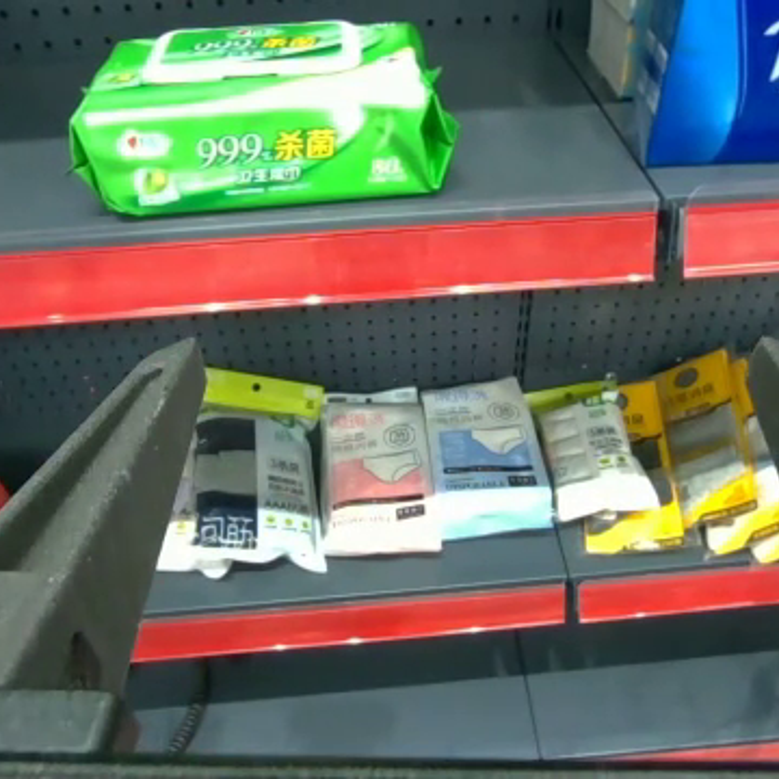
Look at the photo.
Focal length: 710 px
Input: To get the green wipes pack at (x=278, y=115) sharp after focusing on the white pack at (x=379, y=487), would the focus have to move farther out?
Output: no
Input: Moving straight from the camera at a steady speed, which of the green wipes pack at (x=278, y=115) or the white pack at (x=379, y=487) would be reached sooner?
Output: the green wipes pack
